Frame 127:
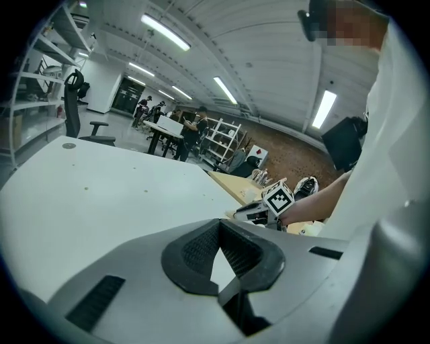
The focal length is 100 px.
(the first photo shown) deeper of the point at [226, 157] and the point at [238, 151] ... The point at [226, 157].
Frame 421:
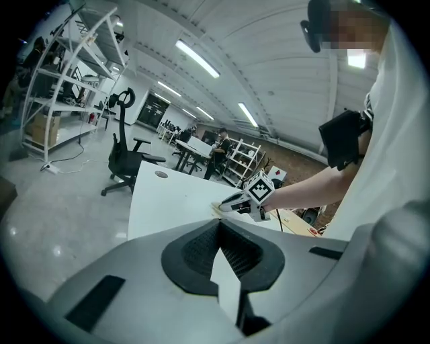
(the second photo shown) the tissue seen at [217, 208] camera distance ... 0.37 m.
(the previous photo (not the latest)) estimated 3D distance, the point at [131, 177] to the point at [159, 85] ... 6.52 m.
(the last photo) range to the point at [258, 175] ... 0.31 m.
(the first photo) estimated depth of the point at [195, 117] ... 3.94 m.
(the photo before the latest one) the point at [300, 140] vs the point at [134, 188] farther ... The point at [300, 140].
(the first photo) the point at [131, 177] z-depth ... 0.27 m.
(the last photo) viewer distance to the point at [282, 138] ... 3.82 m.
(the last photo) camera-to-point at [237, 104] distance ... 3.40 m.
